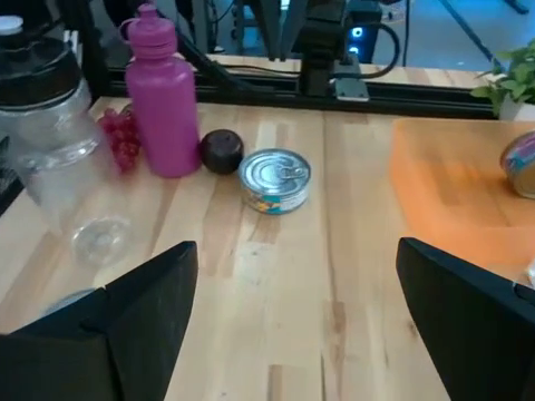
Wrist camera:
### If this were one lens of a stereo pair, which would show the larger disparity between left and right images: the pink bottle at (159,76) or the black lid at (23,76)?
the black lid

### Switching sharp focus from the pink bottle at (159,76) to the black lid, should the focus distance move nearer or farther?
nearer

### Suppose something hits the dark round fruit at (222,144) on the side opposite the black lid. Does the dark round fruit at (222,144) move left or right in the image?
left

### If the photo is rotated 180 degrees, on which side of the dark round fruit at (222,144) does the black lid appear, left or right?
right

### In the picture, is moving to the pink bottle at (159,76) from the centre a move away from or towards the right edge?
away from

